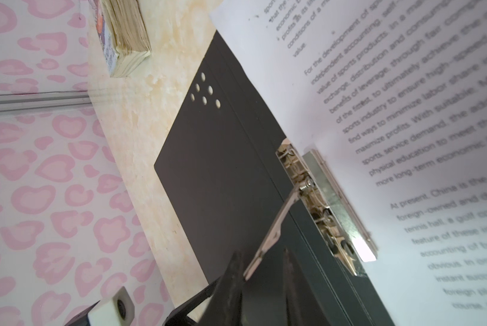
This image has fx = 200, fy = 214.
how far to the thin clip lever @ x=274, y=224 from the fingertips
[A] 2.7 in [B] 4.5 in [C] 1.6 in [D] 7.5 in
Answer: A
